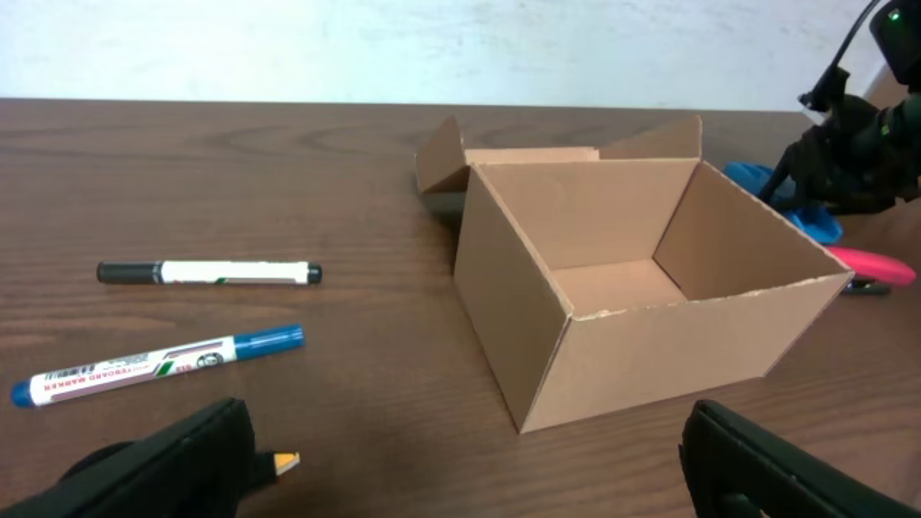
1. Along the approach direction, how far is the blue marker at (59, 386) past the fingertips? Reply in plain English.
Ignoring sideways offset, the blue marker at (59, 386) is ahead of the fingertips along the gripper's pointing direction by 11.2 cm.
2. What's the lateral misalignment of the blue marker at (59, 386) relative to the jaws? Reply in plain English.
In the left-right direction, the blue marker at (59, 386) is displaced from the claw by 20.6 cm to the left.
3. Can you see if the box at (643, 287) is left of the fingertips? Yes or no?
No
4. How far is the box at (643, 287) in front of your fingers, counting only the gripper's forward direction? Reply in plain English.
For the fingertips to be even with the box at (643, 287), the arm must advance 26.5 cm.
5. Report the depth value at the black cap at (112, 272). Reply in plain English.
The black cap at (112, 272) is at a depth of 30.2 cm.
